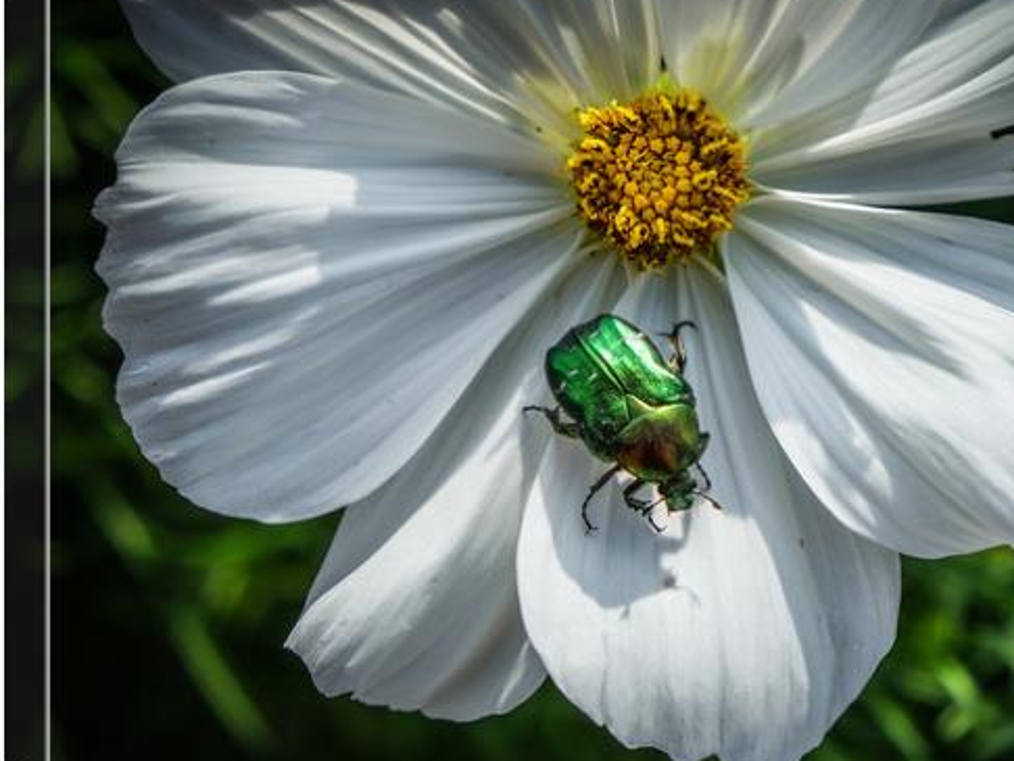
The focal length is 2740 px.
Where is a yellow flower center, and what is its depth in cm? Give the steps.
Pixel: (658, 176)
Opposite edges: (581, 138), (733, 213)
Size in the image = sqrt((733 - 581)^2 + (213 - 138)^2) = 169 px
Physical size: about 1.4 cm
Depth = focal length * physical size / size in the image = 2740 * 1.4 / 169 = 22.7 cm
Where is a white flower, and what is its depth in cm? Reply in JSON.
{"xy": [814, 345], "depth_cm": 22.8}
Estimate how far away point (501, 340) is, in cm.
22.9
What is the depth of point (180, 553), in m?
0.29
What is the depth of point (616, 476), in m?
0.23
